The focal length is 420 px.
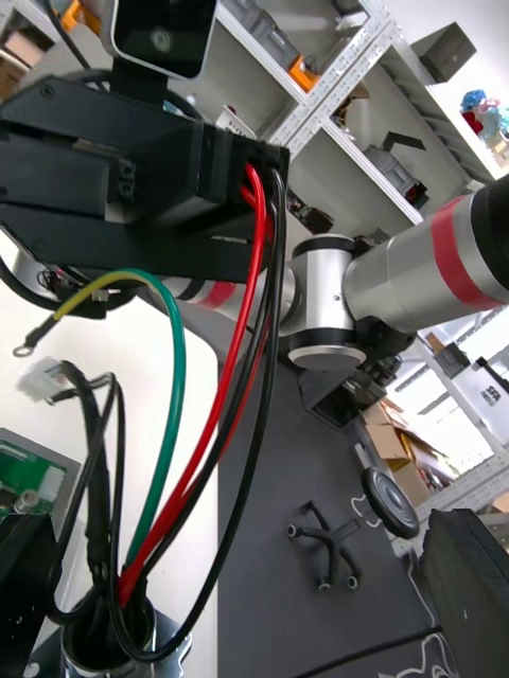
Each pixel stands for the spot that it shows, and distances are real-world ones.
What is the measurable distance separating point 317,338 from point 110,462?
32.8 cm

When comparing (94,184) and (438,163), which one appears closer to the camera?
(94,184)

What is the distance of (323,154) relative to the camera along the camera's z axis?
107.21 inches

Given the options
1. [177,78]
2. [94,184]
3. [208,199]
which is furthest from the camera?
[177,78]

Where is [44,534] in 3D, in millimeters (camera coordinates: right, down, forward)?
(-46, 44, 91)

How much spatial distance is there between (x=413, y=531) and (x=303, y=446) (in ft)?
2.884

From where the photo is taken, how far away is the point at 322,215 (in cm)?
283.3

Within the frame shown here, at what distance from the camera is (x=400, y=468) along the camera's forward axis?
7.831 ft

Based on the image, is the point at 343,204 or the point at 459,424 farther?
the point at 343,204

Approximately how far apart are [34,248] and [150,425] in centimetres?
53.7

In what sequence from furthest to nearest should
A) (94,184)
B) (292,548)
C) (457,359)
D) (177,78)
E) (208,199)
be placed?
1. (457,359)
2. (292,548)
3. (177,78)
4. (94,184)
5. (208,199)

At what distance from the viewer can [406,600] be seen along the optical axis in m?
2.018

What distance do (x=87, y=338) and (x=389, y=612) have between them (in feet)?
6.339

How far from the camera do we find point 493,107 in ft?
7.878

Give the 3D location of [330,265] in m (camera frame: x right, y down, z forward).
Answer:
(0.081, -0.074, 0.427)

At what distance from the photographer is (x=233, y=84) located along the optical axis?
2419 mm

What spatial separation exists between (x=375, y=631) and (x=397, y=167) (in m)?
2.494

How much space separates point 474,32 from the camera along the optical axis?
2.443m

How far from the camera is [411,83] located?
2.402m

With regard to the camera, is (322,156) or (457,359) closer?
(457,359)

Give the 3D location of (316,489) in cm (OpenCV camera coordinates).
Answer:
(33.9, 79.2, 214.9)

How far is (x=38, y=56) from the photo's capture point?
74.08 inches

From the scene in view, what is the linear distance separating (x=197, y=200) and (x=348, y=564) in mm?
2049
